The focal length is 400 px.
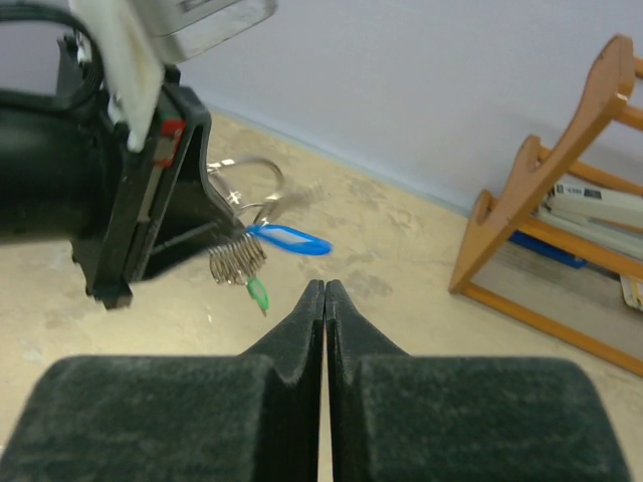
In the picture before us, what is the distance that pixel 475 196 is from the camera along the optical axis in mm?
621

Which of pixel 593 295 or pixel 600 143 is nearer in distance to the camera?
pixel 600 143

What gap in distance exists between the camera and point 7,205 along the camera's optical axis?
0.128 m

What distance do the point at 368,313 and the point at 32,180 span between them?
15.83 inches

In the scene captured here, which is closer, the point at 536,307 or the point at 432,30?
the point at 432,30

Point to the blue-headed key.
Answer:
(290, 241)

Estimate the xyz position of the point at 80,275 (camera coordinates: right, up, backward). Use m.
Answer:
(-0.294, -0.035, -0.465)

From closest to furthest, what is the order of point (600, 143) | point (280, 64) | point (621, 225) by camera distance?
point (621, 225) → point (600, 143) → point (280, 64)

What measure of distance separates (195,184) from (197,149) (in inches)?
1.06

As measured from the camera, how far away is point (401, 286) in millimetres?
519

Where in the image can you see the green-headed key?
[259, 293]

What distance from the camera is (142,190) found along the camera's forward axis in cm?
14.5

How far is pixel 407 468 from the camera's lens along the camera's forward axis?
0.029 m

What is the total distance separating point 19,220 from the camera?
0.133 metres

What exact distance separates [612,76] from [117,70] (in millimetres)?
341

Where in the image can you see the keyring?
[238, 257]

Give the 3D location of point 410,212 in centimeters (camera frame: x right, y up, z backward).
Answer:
(12.5, 5.2, -60.2)

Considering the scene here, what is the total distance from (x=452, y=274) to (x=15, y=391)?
0.515m

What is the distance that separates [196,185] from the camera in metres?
0.185

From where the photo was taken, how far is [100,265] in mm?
160
